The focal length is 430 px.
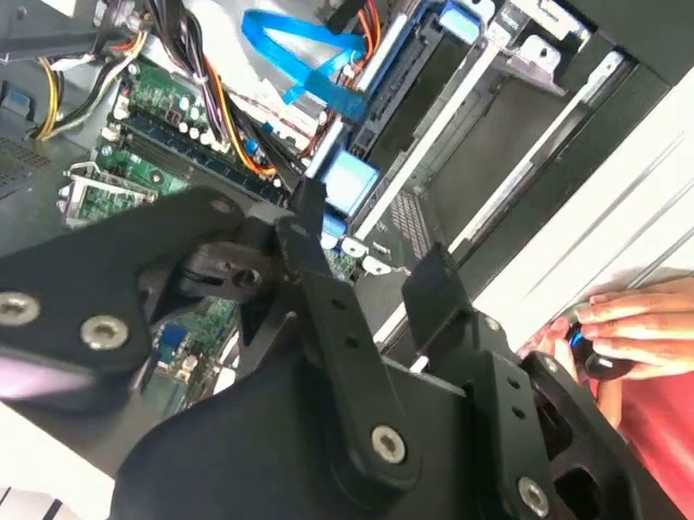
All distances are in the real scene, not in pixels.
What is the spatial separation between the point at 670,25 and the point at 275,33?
0.815 ft

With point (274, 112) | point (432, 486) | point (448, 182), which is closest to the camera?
point (432, 486)

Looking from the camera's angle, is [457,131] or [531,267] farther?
[531,267]

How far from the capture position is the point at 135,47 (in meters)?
0.29

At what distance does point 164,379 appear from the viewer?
0.41 meters

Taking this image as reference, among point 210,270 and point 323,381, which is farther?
point 210,270

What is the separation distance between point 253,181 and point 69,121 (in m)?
0.15

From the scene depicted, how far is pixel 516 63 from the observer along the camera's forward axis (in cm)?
20.9

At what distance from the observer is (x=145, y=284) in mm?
81

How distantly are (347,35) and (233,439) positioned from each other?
0.707 feet

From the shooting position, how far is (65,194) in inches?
13.39

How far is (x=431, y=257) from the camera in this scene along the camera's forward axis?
154 mm

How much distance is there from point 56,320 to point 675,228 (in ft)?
1.55

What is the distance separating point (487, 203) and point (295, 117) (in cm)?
15.5

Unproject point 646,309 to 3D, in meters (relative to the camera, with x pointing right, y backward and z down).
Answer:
(0.268, -0.378, 0.047)

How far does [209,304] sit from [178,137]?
0.554ft

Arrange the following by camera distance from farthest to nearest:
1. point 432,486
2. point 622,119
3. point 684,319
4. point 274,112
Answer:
1. point 684,319
2. point 274,112
3. point 622,119
4. point 432,486

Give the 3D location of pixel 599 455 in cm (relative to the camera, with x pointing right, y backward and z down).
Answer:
(5.6, -9.4, 4.4)

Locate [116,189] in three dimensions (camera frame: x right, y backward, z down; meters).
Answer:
(-0.189, -0.352, -0.056)

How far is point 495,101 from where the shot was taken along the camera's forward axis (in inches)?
12.54

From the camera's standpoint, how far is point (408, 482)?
61 millimetres

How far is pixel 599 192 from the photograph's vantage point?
37.3 centimetres

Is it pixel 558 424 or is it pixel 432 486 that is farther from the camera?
pixel 558 424
